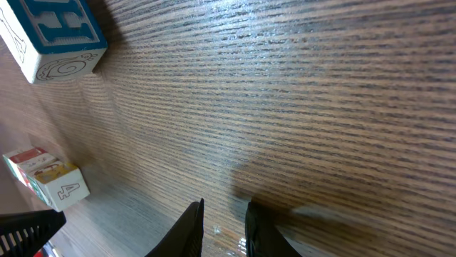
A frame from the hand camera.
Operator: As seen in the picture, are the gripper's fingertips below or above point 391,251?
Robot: The gripper's fingertips appear above point 391,251 in the picture.
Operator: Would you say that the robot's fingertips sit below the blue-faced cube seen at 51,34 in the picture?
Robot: Yes.
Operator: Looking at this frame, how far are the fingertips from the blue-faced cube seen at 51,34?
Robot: Looks like 102 millimetres.
